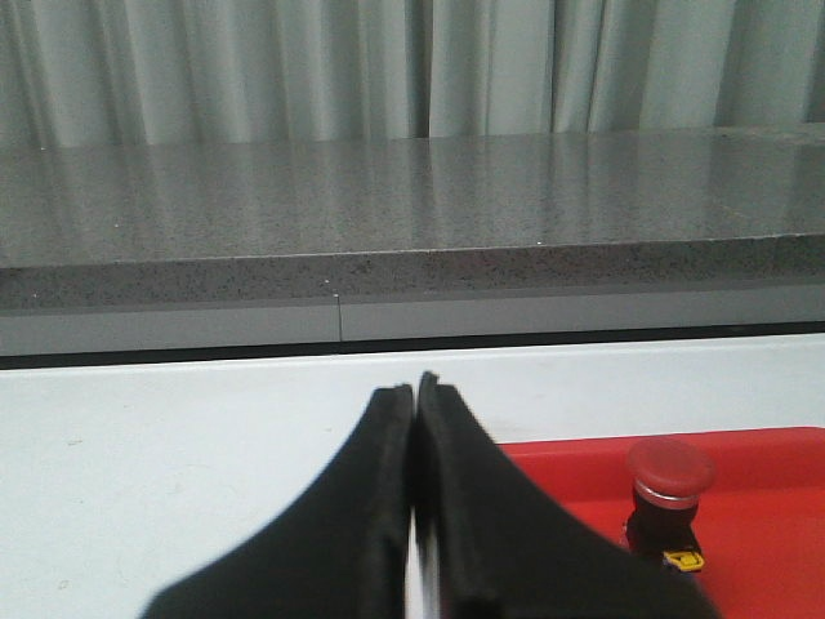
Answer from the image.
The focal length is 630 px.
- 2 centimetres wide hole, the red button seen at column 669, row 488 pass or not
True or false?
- false
